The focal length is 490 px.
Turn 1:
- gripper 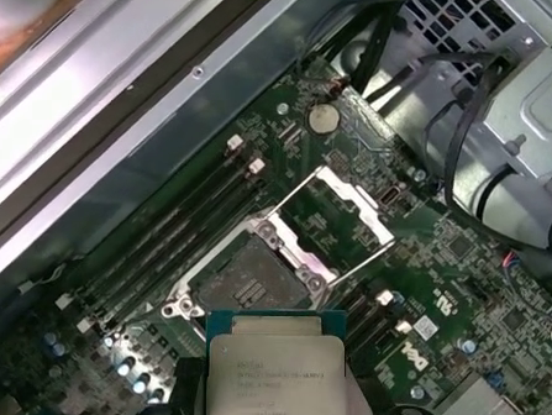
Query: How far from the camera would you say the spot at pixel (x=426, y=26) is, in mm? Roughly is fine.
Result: 327
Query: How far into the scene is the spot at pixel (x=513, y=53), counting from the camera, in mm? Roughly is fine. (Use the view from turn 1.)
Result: 276
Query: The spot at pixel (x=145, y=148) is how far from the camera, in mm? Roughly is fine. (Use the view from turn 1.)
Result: 229
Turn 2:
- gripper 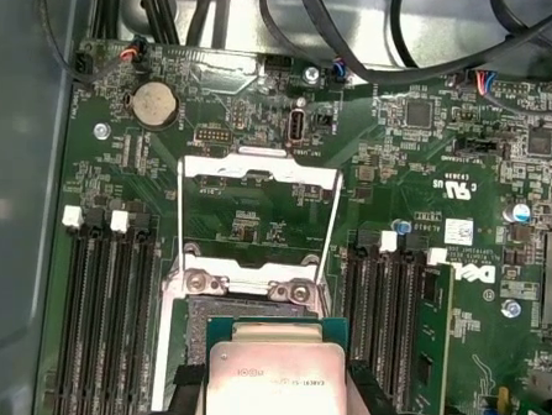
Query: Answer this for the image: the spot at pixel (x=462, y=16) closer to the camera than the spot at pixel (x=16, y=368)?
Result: no
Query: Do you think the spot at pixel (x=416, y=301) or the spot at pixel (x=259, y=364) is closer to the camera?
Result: spot at pixel (x=259, y=364)
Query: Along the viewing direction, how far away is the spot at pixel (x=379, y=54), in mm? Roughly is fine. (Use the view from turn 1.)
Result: 338
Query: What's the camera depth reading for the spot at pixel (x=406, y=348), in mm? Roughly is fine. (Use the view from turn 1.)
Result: 328
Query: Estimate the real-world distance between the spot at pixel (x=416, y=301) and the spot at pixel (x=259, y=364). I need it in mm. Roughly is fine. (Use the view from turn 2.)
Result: 97
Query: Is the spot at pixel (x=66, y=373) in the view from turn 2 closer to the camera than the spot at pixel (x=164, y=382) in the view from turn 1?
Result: yes
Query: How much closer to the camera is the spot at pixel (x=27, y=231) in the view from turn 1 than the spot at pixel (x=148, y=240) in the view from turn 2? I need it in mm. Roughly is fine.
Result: 48
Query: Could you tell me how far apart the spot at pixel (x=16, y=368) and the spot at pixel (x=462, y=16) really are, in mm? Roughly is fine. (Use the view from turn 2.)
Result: 265
